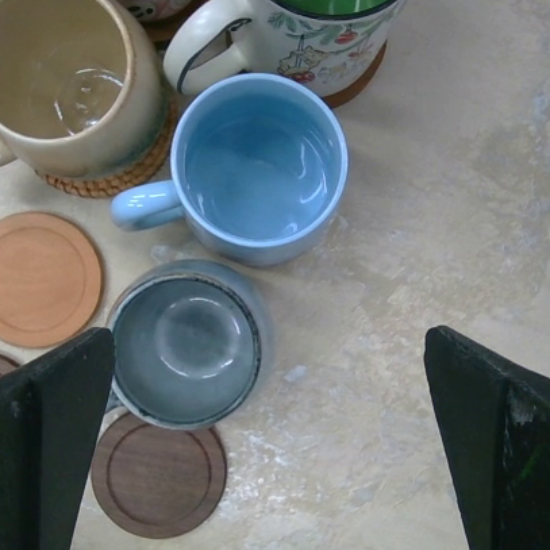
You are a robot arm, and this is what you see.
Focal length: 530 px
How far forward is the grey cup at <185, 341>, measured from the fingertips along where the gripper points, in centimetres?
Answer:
11 cm
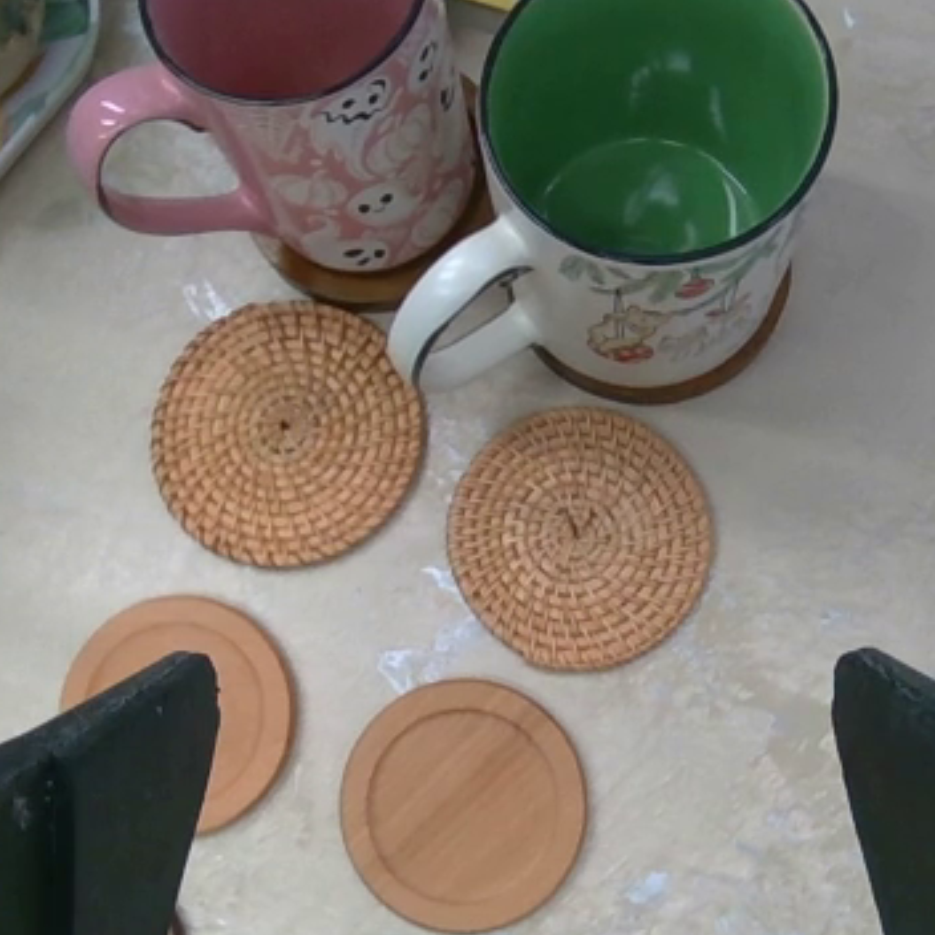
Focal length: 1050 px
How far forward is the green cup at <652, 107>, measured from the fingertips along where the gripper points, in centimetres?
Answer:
28 cm
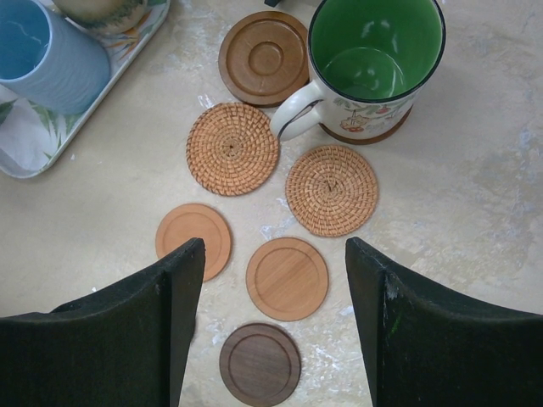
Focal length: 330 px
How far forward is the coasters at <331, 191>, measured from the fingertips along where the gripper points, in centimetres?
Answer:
16 cm
